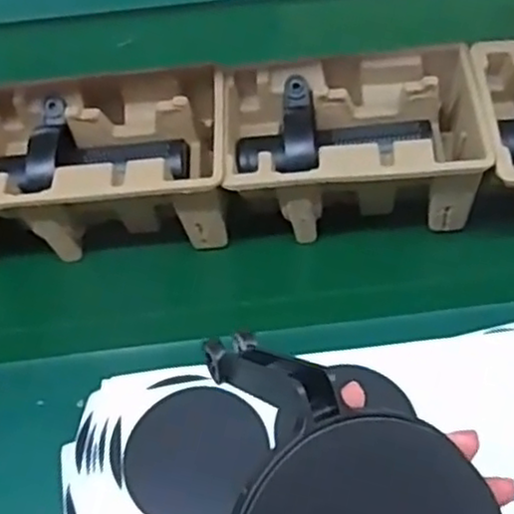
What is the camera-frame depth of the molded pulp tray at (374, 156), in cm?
64.4
